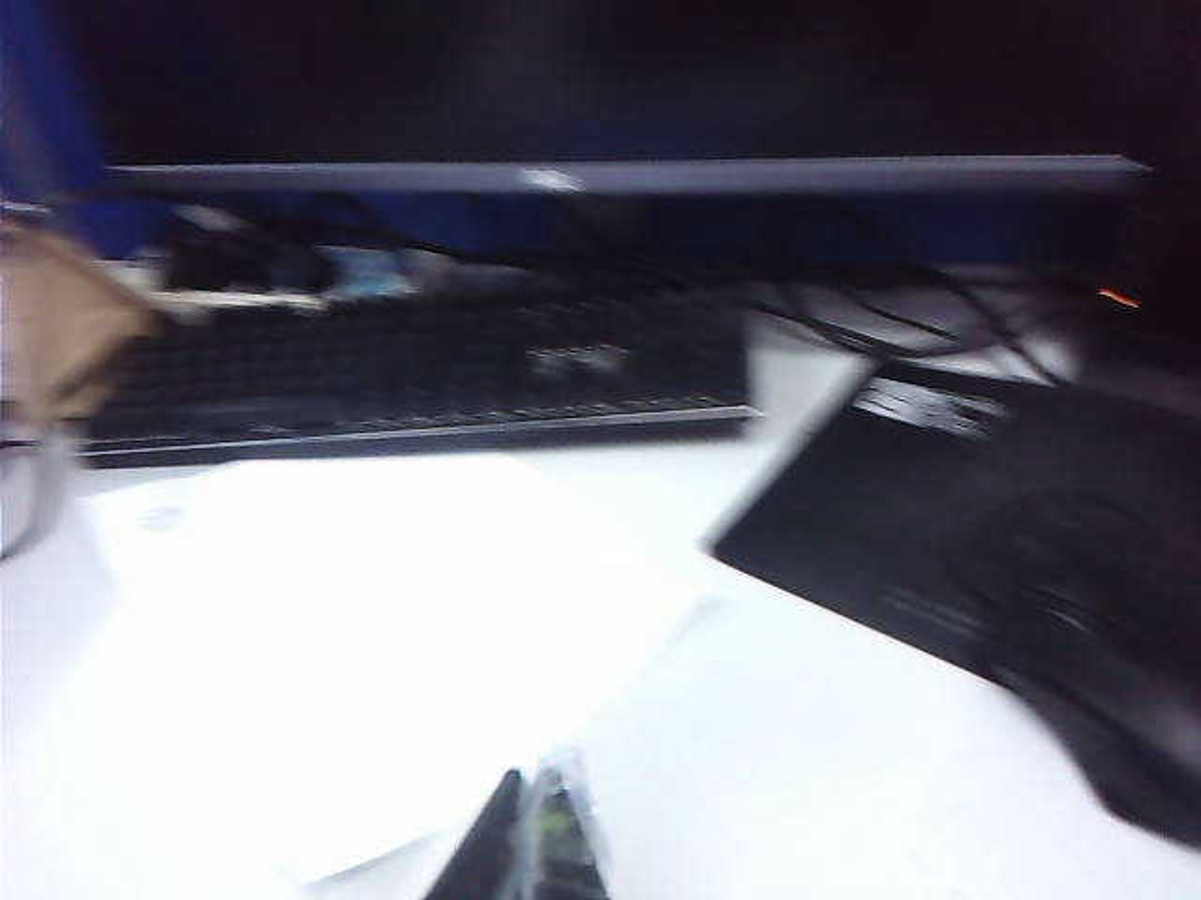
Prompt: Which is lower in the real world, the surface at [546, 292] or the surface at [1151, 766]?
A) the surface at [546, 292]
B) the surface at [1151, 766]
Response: B

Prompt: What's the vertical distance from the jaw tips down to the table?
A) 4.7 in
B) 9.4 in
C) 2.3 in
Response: B

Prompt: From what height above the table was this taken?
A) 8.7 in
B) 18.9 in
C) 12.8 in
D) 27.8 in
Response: C

